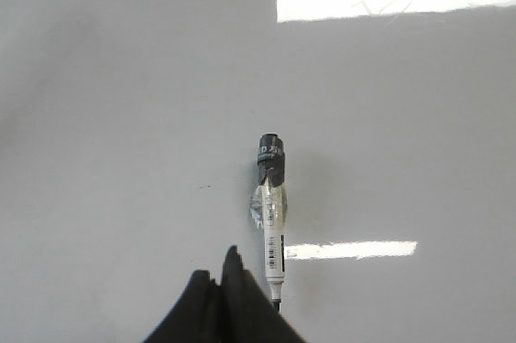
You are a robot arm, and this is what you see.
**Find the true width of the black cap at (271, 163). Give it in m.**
0.020 metres

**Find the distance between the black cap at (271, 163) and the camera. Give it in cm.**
34.1 centimetres

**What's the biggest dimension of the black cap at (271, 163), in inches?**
1.4 inches

